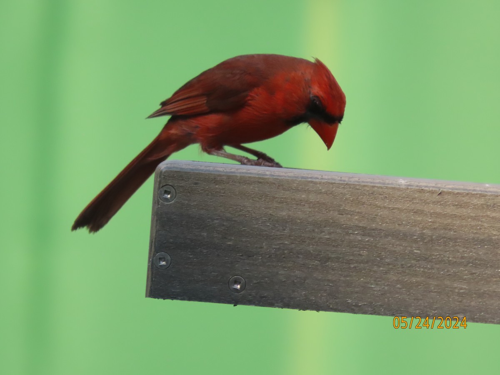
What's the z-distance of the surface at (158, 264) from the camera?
Around 0.449 m.
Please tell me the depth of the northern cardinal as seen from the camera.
Around 0.628 m.
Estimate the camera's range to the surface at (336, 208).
Around 0.455 m.
